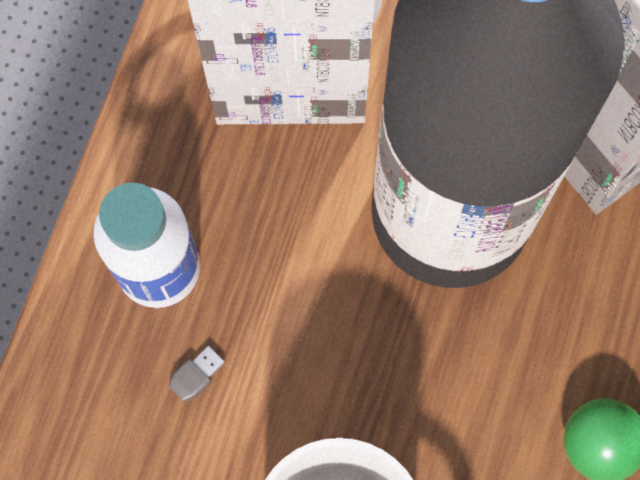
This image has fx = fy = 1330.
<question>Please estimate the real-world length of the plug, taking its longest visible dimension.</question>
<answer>I'd guess 2.9 cm.</answer>
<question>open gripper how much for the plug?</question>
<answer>Best guess: 1.7 cm.</answer>
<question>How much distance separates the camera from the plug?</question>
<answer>Roughly 69.5 cm.</answer>
